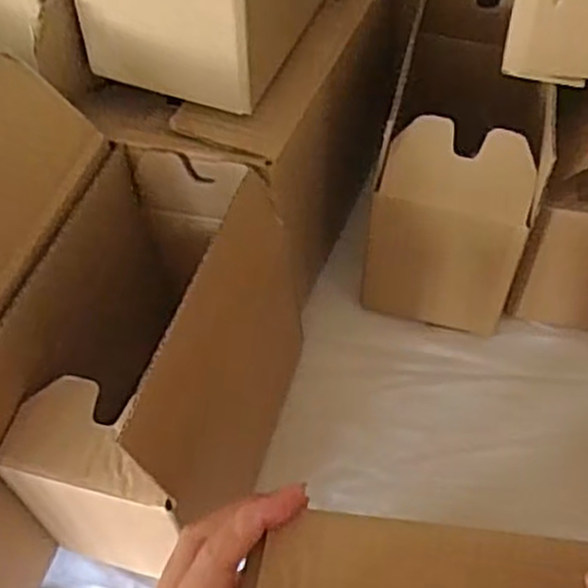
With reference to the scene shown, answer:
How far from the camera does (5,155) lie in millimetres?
369

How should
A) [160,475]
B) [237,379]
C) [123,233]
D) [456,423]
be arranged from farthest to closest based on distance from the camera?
[456,423]
[123,233]
[237,379]
[160,475]

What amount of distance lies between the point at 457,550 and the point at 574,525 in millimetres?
199

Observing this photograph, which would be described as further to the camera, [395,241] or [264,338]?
[395,241]

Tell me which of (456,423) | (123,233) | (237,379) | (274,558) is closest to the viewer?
(274,558)

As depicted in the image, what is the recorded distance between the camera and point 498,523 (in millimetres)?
451

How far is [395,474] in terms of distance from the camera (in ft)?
1.526

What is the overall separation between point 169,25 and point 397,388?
0.261m

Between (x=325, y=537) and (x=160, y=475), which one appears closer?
(x=325, y=537)

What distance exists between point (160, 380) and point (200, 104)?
174 mm

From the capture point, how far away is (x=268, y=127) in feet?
1.396

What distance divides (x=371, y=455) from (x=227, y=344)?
0.145 meters

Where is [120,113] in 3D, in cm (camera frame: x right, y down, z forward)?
(-9.9, -10.4, 44.4)

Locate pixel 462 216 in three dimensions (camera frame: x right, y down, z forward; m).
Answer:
(0.100, -0.046, 0.448)

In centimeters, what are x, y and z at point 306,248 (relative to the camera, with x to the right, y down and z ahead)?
(0.9, -3.1, 50.7)

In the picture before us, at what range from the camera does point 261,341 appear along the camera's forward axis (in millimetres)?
428

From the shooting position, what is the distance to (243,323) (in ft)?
1.307

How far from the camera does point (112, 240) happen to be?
16.91 inches

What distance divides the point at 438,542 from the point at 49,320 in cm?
22.2

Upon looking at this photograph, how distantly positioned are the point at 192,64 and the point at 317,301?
20.0 centimetres

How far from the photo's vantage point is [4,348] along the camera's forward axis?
353 millimetres

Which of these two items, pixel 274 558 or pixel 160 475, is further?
pixel 160 475

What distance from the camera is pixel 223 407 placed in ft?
1.236
